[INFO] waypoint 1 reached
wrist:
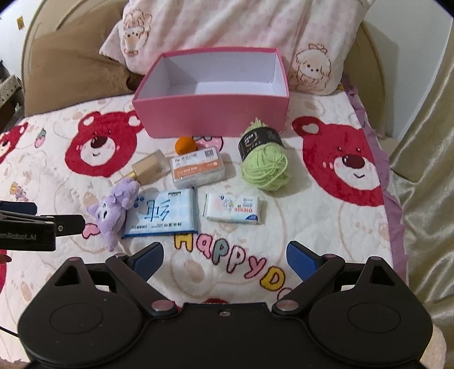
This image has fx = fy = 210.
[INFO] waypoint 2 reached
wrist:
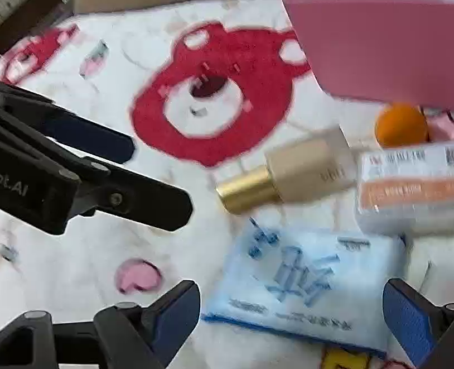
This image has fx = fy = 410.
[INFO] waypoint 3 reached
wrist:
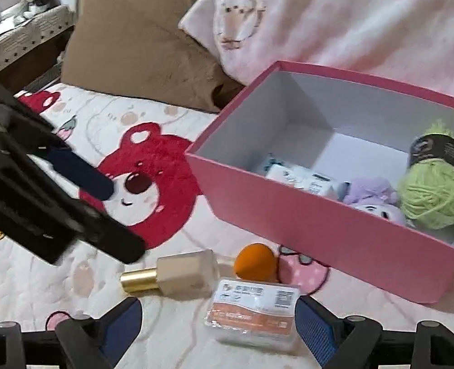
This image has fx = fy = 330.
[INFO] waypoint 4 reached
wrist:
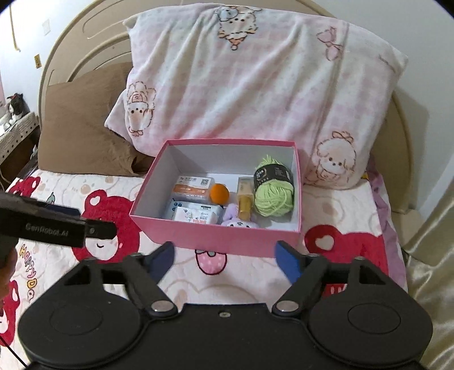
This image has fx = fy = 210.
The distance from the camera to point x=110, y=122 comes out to 0.479m.
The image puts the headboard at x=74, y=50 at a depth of 0.493m.
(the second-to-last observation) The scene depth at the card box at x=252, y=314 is 0.287m.
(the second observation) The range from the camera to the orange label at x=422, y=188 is 0.241m.
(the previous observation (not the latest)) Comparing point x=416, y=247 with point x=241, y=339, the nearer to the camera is point x=416, y=247.
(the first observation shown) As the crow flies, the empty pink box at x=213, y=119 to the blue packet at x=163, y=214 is 0.186m.
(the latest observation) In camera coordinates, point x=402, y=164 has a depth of 0.499m.
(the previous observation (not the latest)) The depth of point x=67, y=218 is 0.122m.
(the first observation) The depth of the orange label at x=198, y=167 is 0.327m.
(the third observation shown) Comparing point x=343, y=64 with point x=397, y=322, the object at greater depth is point x=343, y=64.
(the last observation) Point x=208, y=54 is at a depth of 0.361m.
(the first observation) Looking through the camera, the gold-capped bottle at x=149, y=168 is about 0.339m away.
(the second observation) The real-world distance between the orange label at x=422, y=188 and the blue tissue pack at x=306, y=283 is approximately 0.096m.
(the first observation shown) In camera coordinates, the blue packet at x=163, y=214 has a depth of 0.302m.
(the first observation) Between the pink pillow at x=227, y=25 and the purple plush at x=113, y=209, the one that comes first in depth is the purple plush.
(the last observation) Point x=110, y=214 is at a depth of 0.473m.
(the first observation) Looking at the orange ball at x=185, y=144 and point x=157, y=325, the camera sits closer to point x=157, y=325.
